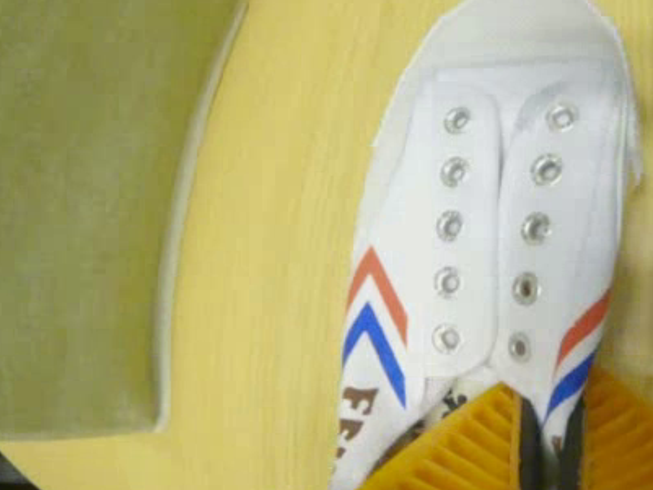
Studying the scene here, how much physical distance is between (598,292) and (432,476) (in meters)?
0.07

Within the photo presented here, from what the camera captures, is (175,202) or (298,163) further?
(175,202)

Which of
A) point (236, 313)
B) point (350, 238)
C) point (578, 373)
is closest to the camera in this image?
point (578, 373)

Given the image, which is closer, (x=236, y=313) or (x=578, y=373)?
(x=578, y=373)

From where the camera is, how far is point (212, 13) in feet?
0.89

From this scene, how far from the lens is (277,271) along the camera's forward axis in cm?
22.8

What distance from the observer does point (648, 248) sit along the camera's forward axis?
151 millimetres

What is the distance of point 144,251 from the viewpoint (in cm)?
26.0

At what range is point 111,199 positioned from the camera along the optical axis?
240 millimetres

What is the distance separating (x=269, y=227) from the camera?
0.23m

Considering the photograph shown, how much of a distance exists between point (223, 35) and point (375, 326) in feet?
0.72

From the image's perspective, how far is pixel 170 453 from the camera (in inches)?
9.98

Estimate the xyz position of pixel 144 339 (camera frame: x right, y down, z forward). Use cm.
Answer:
(-10.1, 5.8, 26.0)

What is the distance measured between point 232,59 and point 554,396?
25.0 centimetres

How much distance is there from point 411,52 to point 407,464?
0.616ft

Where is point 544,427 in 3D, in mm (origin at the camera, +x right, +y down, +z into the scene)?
(48, 53, 114)

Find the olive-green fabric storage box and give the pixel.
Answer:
[33,192]

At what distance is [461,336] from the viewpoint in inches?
5.48
